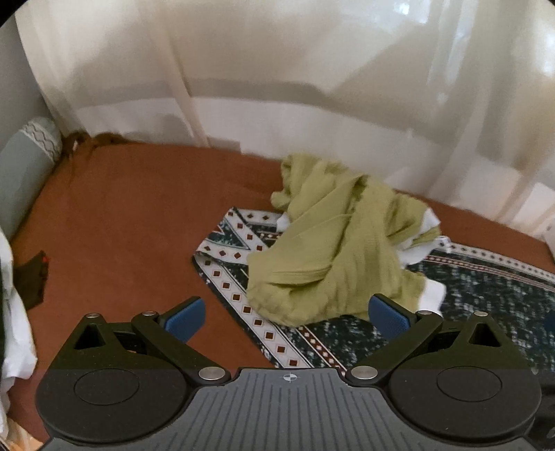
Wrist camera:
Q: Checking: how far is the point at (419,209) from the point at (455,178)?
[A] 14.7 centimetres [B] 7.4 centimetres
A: A
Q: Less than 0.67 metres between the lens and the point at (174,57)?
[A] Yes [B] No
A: A
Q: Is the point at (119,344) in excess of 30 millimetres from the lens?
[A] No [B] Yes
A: B
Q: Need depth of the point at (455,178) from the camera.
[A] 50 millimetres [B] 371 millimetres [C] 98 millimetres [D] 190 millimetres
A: B
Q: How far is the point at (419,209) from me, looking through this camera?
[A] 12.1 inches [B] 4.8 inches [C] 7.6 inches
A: A
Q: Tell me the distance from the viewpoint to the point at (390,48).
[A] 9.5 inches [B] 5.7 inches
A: A
